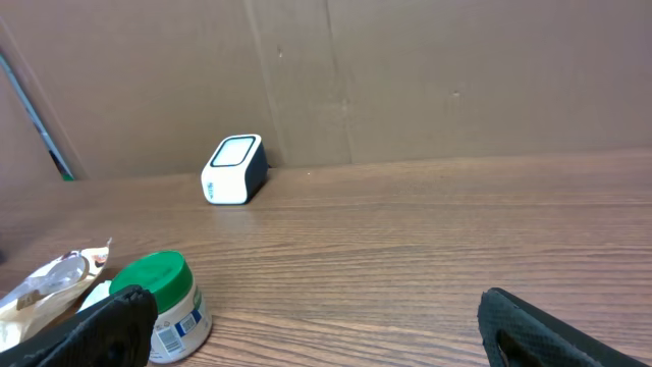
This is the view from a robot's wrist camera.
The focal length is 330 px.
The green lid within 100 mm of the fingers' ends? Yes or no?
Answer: No
